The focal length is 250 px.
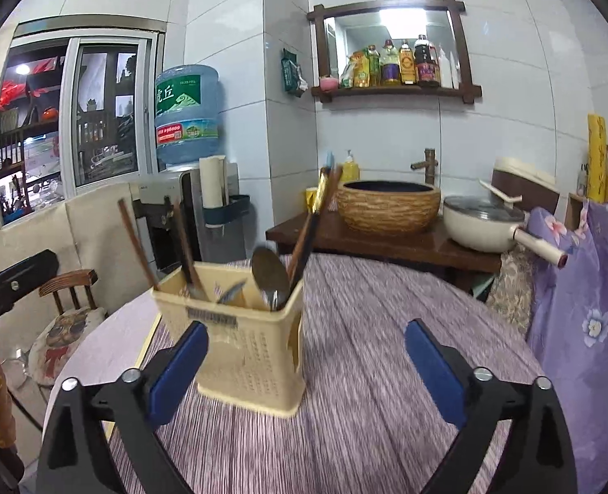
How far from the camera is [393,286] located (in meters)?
0.492

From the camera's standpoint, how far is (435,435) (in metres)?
0.186

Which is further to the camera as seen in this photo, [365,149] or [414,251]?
[365,149]

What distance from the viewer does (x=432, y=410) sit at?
0.717ft

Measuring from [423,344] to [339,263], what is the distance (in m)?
0.512

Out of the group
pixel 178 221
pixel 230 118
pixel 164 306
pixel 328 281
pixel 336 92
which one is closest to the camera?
pixel 164 306

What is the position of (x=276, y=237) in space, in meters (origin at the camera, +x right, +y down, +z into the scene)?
(-0.097, -0.032, 0.893)

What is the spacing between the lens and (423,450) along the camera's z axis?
173mm

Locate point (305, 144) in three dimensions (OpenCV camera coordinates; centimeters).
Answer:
(0.7, -46.1, 107.6)

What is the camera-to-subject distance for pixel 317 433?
21.4 cm

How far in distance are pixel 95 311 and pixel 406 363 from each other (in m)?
0.862

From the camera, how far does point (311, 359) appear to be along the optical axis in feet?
1.062

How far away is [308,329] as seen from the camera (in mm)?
387

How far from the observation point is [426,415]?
215 millimetres

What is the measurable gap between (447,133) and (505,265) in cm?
62.3

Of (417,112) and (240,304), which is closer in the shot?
(240,304)

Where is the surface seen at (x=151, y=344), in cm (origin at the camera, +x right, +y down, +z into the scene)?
(-25.2, 15.9, 33.9)

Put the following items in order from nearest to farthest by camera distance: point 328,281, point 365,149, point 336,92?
point 328,281 < point 336,92 < point 365,149

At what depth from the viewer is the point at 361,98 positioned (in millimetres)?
990

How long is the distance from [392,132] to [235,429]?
3.742ft

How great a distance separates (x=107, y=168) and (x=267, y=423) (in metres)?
1.085

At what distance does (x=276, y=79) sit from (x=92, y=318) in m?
1.046

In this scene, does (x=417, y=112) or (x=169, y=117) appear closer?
(x=169, y=117)
